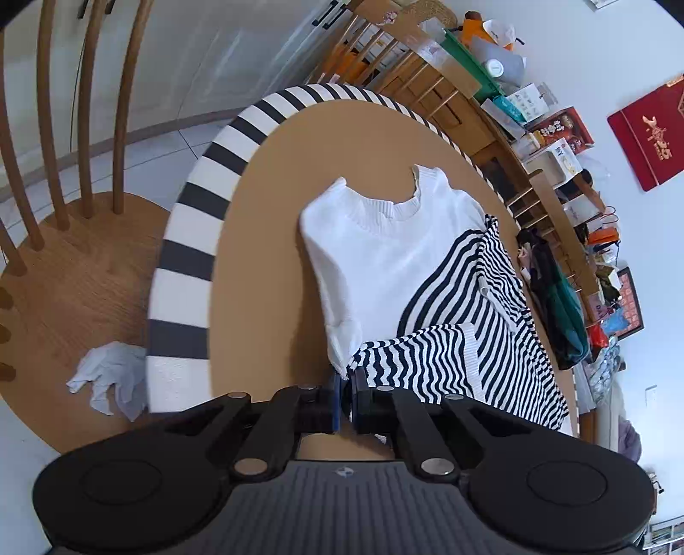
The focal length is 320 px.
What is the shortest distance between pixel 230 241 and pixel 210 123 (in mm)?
1399

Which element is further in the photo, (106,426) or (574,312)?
(574,312)

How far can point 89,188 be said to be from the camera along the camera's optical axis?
1.186 ft

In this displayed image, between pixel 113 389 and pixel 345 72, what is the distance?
1.25 meters

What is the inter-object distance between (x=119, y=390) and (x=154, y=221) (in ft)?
1.00

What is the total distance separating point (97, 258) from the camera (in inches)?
16.17

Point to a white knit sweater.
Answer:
(384, 255)

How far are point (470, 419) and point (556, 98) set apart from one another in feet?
4.83

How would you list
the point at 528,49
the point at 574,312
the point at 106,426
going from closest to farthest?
1. the point at 106,426
2. the point at 574,312
3. the point at 528,49

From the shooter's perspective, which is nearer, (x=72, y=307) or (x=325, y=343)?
(x=325, y=343)

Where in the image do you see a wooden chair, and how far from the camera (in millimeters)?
[69, 265], 372 millimeters

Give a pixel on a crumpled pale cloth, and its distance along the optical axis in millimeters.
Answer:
(111, 379), 371 millimeters

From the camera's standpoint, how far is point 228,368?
6.60 inches

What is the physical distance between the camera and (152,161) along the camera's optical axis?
1.02 m

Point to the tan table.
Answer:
[265,238]

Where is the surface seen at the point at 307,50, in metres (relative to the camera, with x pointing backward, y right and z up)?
(-1.081, -0.157, 1.067)

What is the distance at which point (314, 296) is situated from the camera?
0.23 meters

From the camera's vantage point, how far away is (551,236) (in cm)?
95.6

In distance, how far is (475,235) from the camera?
0.42m

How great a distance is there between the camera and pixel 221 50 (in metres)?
0.81

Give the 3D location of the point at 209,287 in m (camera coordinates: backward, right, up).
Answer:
(-0.177, -0.078, 0.006)
